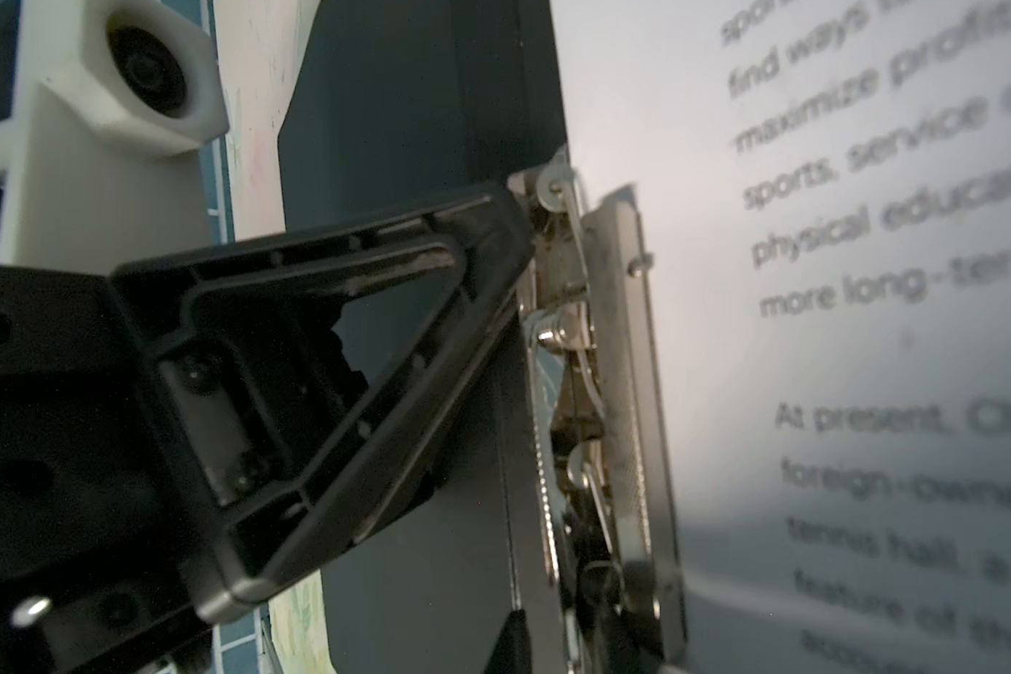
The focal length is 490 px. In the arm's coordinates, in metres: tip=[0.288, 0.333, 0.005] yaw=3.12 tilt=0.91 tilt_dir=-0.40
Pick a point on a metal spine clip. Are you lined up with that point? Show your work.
Metal spine clip: pixel (619, 389)
Going straight down, the gripper lands at: (575, 616)
Error right in the picture ≈ 0.012 m
Error up in the picture ≈ 0.046 m
Picture right, in the arm's axes = (cos(yaw), sin(yaw)) = (cos(3.12), sin(3.12)) = (-1.000, 0.022)
Picture up, in the arm's axes = (-sin(yaw), cos(yaw)) = (-0.022, -1.000)
Move = error right × picture right + error up × picture up = 0.012 × (-1.000, 0.022) + 0.046 × (-0.022, -1.000) = (-0.013, -0.046) m
Target = tip + move = (0.288, 0.333) + (-0.013, -0.046) = (0.275, 0.287) m
Length of the move = √((-0.013)² + (-0.046)²) = 0.048 m
Lined up (within 0.02 m)? 0.048 ≥ 0.02, so no
